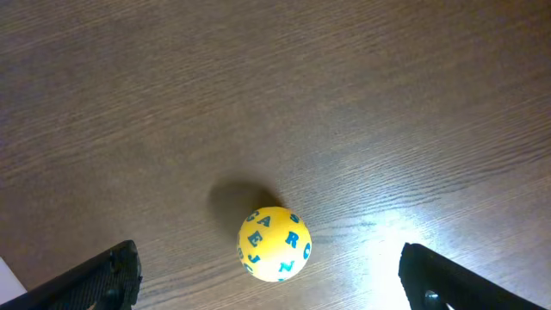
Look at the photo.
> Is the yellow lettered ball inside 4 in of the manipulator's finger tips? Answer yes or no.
No.
